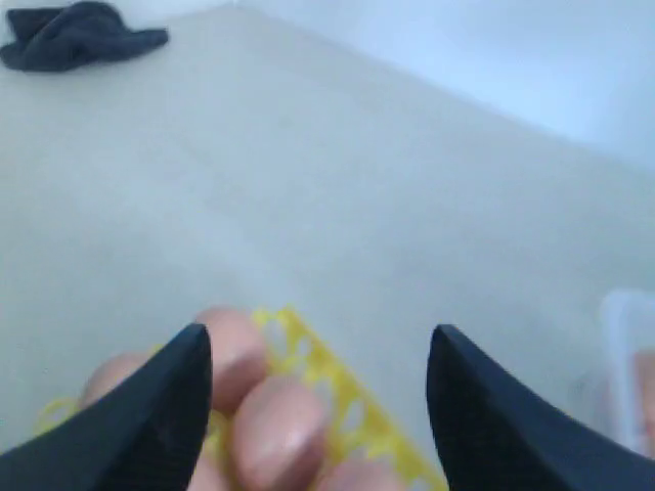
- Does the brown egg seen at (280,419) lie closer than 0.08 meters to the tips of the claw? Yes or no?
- No.
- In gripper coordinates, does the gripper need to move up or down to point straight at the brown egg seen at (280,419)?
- Down.
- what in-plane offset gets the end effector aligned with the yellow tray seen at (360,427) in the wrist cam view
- Right: 0.020 meters, down: 0.122 meters.
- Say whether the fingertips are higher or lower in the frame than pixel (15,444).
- Higher.
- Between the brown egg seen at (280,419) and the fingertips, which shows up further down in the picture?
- The brown egg seen at (280,419).
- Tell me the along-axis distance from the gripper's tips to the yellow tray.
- 0.113 meters.
